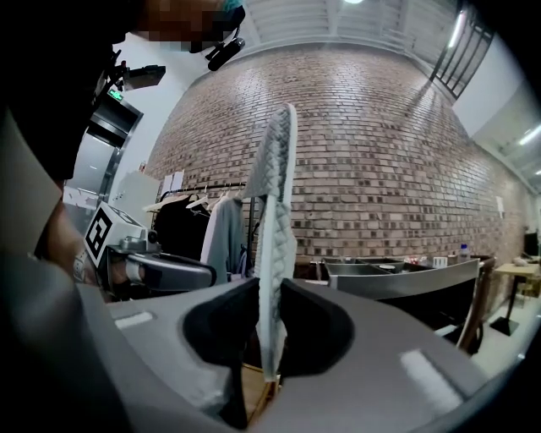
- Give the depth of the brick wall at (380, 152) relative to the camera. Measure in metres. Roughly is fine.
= 0.78
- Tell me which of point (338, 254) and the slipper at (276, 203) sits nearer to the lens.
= slipper at (276, 203)
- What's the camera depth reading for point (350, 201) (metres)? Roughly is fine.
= 0.80
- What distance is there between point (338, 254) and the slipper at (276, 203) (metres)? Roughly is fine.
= 0.83
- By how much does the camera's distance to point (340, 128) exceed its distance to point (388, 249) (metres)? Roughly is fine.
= 0.23
